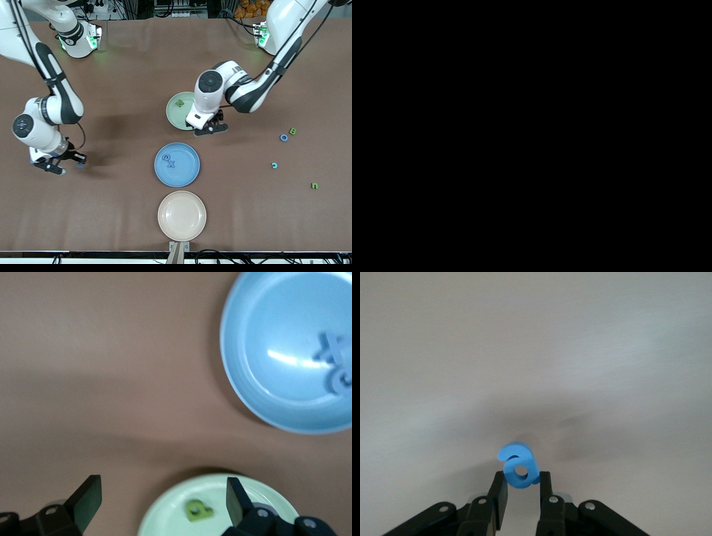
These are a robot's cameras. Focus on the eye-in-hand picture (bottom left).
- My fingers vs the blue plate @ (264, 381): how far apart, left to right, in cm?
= right: 10.7
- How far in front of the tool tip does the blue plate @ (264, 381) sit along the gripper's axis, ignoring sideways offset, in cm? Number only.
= 8.1
